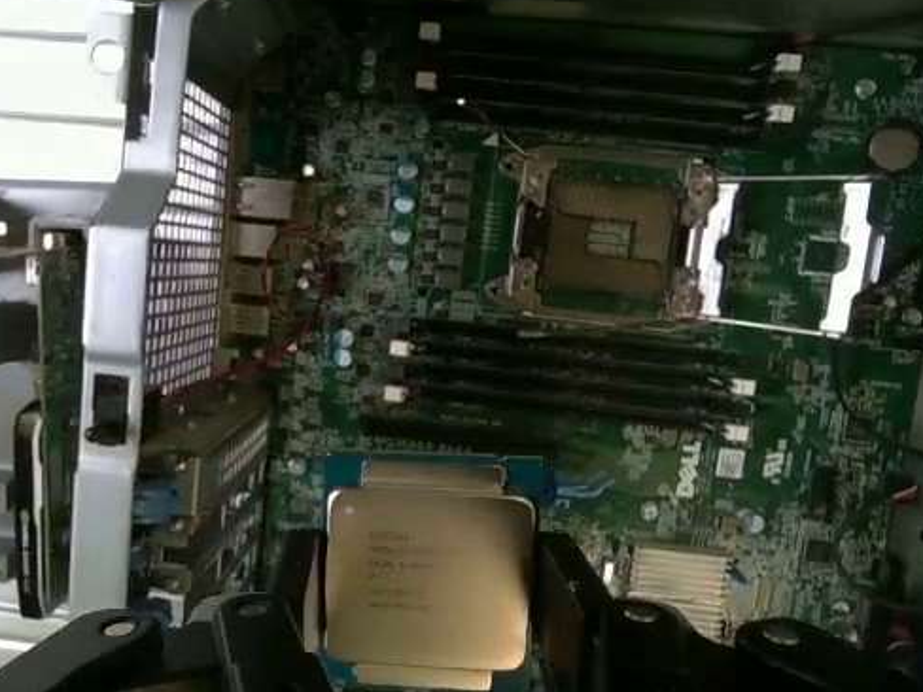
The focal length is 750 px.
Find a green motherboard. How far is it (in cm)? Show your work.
Pixel: (403, 197)
Endpoints: (273, 319), (921, 349)
Size in the image = sqrt((921 - 273)^2 + (349 - 319)^2) = 649 px
Real size: about 28.7 cm
Distance from the camera = focal length * real size / size in the image = 750 * 28.7 / 649 = 33.2 cm
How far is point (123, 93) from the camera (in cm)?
21.1
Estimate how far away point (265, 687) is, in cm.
8.2
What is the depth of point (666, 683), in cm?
8.2
